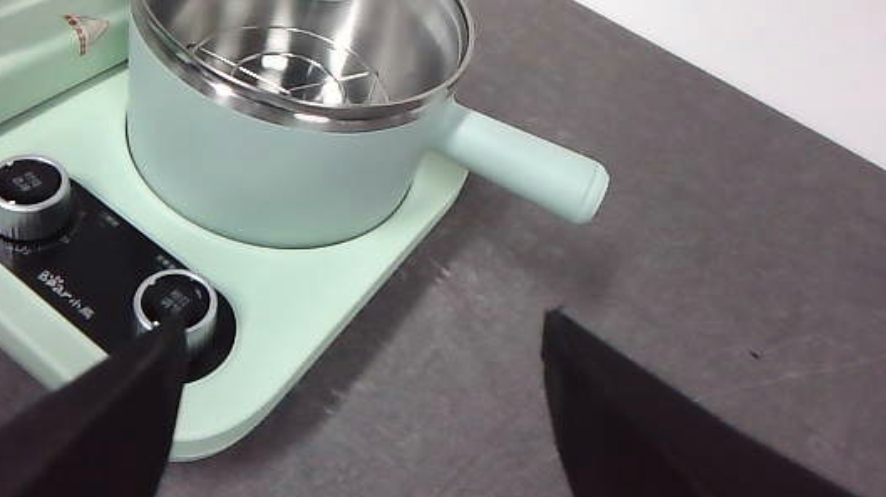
Which way is the steamer @ (252,169) from the gripper, left or right?
Answer: left
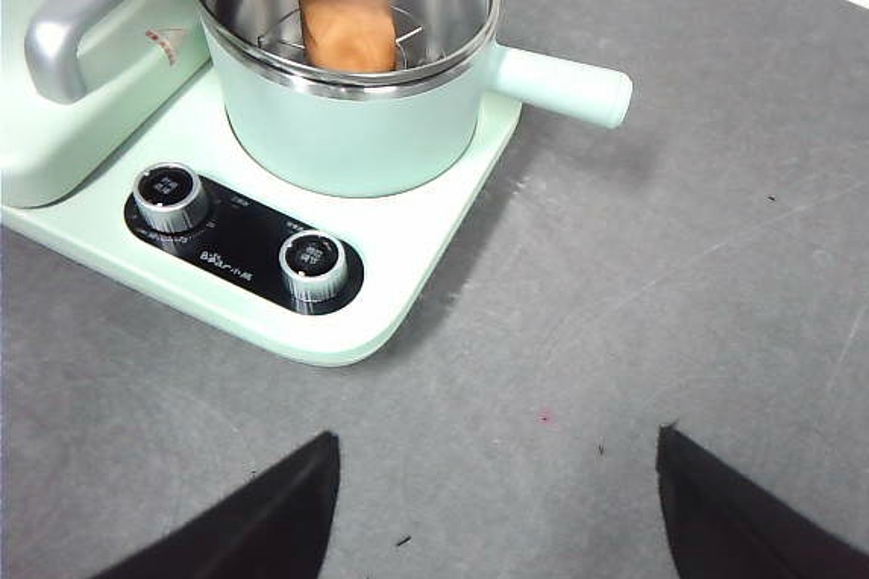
Which way is the steamer @ (348,125) from the gripper, left or right?
Answer: left
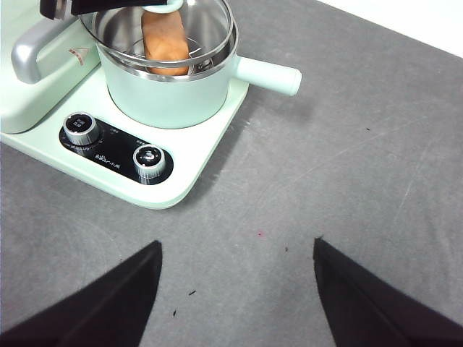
Which way is the potato @ (164,41) from the gripper, left or right?
Answer: left
